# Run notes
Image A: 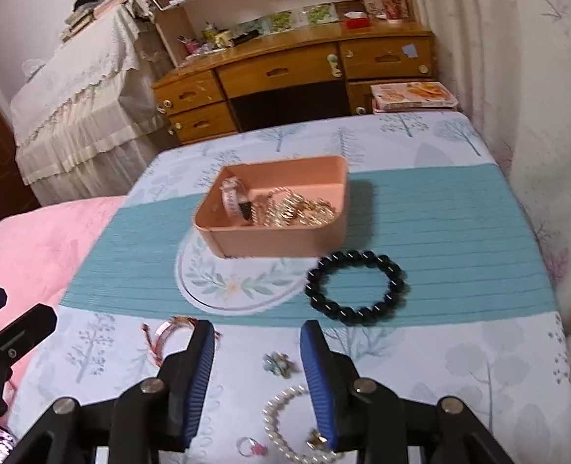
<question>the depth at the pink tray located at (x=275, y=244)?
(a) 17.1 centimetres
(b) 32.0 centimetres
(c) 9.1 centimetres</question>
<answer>(b) 32.0 centimetres</answer>
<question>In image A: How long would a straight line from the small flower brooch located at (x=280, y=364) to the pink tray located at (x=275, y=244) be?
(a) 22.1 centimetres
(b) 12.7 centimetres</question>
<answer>(b) 12.7 centimetres</answer>
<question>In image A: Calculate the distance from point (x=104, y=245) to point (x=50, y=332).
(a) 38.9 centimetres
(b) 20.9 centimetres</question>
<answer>(a) 38.9 centimetres</answer>
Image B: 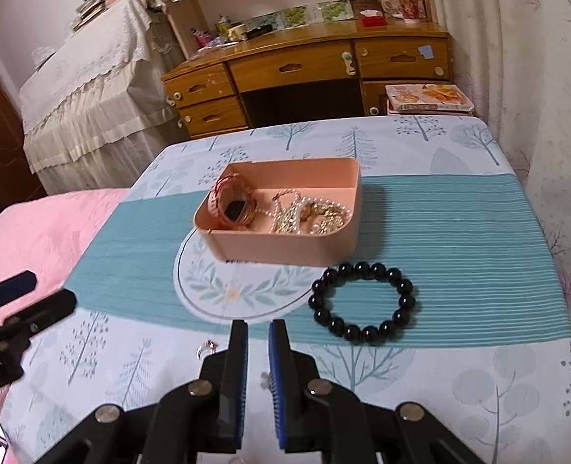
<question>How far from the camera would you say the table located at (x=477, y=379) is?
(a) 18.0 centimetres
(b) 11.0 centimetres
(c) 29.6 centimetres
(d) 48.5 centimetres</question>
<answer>(a) 18.0 centimetres</answer>
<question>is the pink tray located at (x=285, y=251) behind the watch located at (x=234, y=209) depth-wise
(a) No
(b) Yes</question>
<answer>(a) No</answer>
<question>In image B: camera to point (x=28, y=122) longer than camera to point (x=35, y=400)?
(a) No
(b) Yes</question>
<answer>(b) Yes</answer>
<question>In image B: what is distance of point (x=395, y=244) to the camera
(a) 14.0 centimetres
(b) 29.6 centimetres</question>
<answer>(b) 29.6 centimetres</answer>
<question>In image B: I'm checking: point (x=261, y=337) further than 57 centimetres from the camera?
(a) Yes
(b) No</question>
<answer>(b) No</answer>
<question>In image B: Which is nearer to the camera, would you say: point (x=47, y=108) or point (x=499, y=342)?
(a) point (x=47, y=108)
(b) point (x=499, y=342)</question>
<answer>(b) point (x=499, y=342)</answer>
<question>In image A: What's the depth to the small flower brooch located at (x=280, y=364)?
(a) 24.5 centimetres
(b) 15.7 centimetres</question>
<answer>(a) 24.5 centimetres</answer>
